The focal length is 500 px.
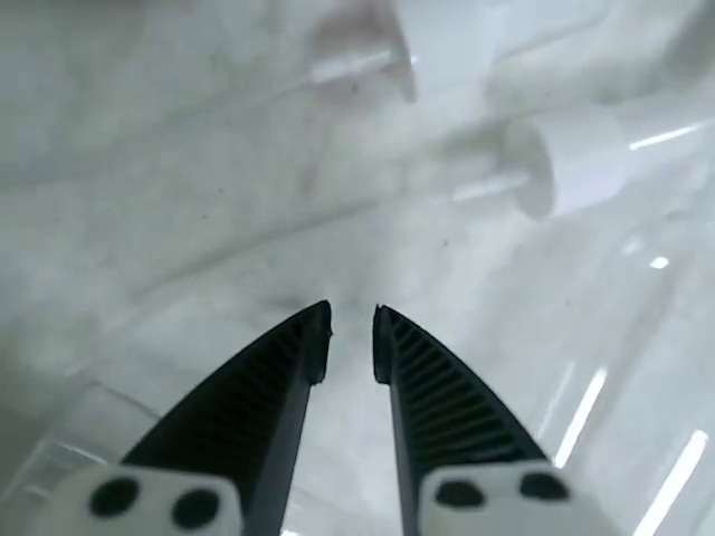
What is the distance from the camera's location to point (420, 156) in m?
0.125

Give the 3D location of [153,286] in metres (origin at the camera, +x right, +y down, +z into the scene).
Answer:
(-0.054, 0.005, 0.127)

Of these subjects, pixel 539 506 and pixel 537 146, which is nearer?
pixel 539 506

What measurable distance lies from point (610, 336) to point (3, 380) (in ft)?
0.532

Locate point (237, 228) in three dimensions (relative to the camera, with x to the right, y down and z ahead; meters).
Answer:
(-0.033, -0.010, 0.125)

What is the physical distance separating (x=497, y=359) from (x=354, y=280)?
0.151ft

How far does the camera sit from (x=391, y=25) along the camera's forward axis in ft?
0.384

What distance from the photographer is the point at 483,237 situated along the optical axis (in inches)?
5.15

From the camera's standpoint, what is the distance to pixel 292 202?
4.90 inches

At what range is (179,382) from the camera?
5.27 inches

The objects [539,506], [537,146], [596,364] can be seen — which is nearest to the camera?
[539,506]

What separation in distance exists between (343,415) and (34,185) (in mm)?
96

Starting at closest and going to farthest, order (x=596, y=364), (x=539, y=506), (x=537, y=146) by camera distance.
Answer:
(x=539, y=506) → (x=537, y=146) → (x=596, y=364)

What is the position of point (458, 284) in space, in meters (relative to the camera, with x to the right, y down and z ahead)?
(0.024, 0.004, 0.134)

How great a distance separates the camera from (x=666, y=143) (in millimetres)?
128

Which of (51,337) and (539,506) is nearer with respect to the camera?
(539,506)

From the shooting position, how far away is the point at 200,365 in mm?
133

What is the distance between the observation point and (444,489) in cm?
7.5

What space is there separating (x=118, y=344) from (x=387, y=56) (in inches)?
3.85

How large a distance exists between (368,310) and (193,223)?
0.161 feet

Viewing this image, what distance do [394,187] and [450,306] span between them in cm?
3.5

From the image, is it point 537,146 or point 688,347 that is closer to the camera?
point 537,146

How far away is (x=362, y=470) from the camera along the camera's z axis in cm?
14.6
